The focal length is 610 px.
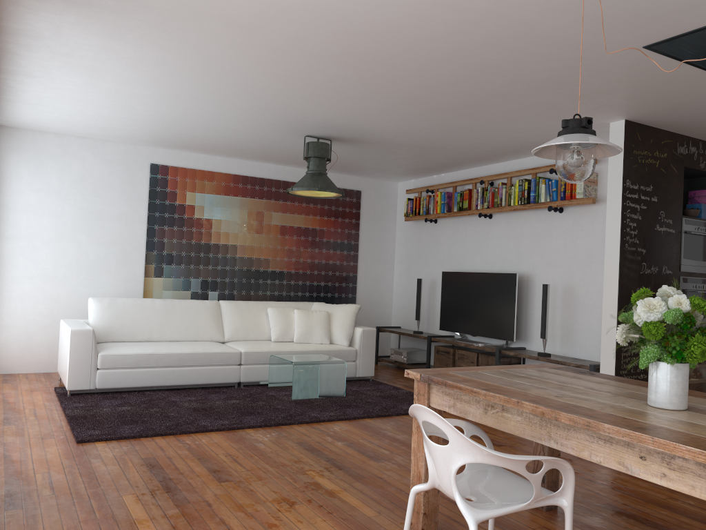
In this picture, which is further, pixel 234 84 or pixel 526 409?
pixel 234 84

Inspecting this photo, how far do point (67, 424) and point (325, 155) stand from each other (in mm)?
3212

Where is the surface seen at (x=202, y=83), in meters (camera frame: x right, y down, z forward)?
(-1.10, -1.32, 4.45)

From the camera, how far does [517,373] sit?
2.91 meters

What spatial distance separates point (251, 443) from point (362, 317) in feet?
14.1

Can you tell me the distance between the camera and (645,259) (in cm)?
500

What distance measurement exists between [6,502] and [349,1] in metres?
2.93

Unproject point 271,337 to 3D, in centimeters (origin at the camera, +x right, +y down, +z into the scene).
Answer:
(-87, 78, 657)

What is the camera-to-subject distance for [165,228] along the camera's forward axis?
6978mm

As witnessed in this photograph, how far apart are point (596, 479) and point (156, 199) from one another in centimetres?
531

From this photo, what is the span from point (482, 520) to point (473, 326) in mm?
4842

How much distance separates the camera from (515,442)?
4.48 metres

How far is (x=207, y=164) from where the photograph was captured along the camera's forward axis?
723 centimetres

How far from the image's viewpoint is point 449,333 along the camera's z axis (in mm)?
7460

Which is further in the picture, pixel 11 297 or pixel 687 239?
pixel 11 297

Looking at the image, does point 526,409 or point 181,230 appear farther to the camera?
point 181,230

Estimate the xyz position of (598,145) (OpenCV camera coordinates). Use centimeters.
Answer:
(109, -53, 270)

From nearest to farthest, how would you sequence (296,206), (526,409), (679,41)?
1. (526,409)
2. (679,41)
3. (296,206)

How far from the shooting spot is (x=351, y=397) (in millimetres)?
5758

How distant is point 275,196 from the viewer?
7.65m

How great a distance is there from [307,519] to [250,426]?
1708 mm

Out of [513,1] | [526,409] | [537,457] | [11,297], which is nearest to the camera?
[537,457]

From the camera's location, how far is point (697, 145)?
210 inches
